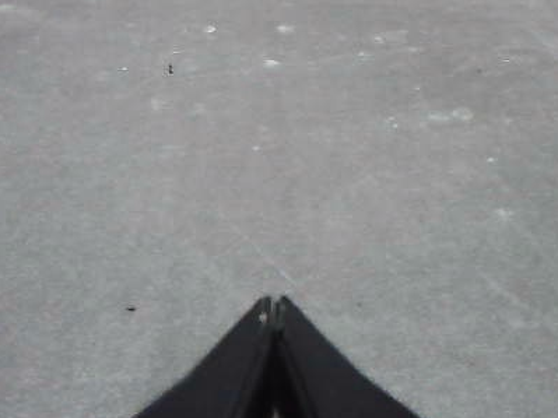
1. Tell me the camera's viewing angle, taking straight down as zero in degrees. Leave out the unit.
53
